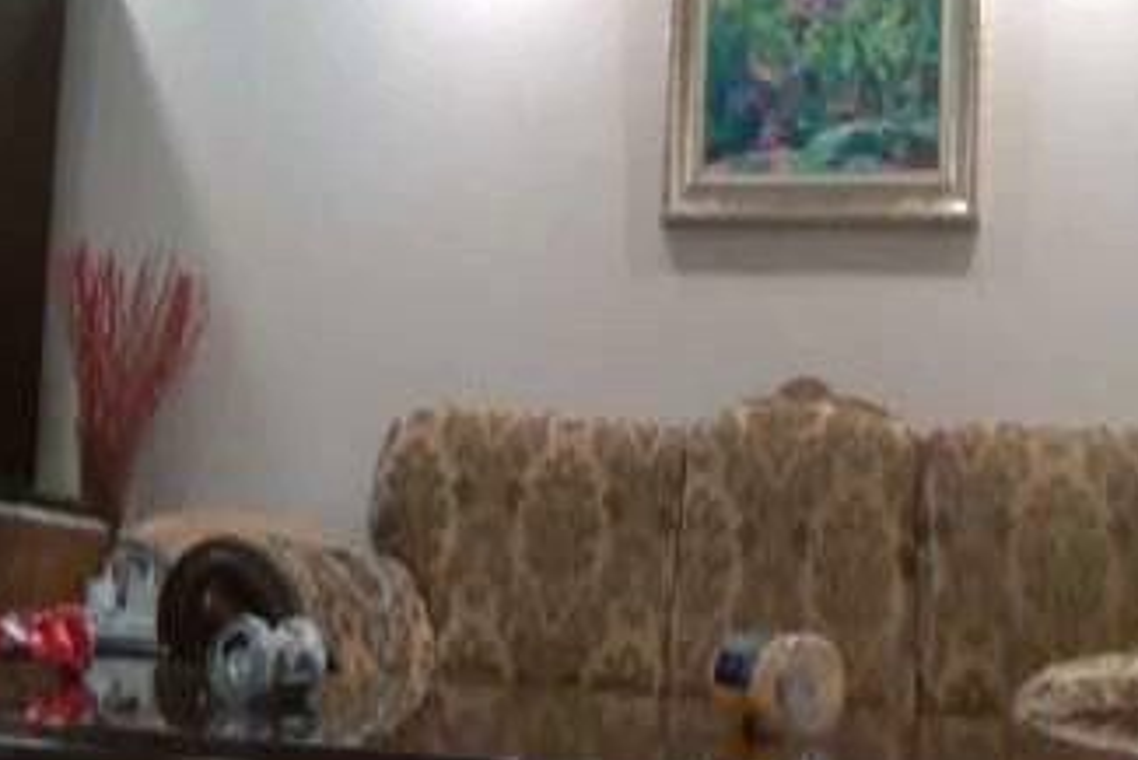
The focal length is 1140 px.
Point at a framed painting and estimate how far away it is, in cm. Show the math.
Location: (824, 8)
Edges: (674, 56), (978, 56)
Span in pixels = 978 − 674 = 304 px
True span ≈ 75.0 cm
Distance from the camera = focal length × true span ÷ span in pixels = 1140 × 75.0 ÷ 304 = 281.2 cm
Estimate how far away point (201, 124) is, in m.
3.109
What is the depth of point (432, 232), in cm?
296.5
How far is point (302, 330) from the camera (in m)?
3.002
